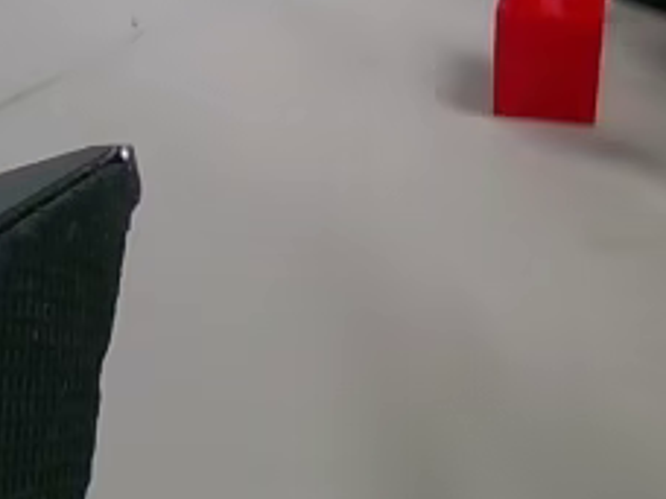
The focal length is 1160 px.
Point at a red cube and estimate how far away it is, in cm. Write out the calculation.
Location: (547, 39)
Edges: (490, 33), (604, 45)
Size in the image = sqrt((604 - 490)**2 + (45 - 33)**2) = 115 px
Physical size ~ 3.1 cm
Distance = focal length * physical size / size in the image = 1160 * 3.1 / 115 = 31.3 cm
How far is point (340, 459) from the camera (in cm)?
23.6
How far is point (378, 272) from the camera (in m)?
0.284
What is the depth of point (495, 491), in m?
0.230
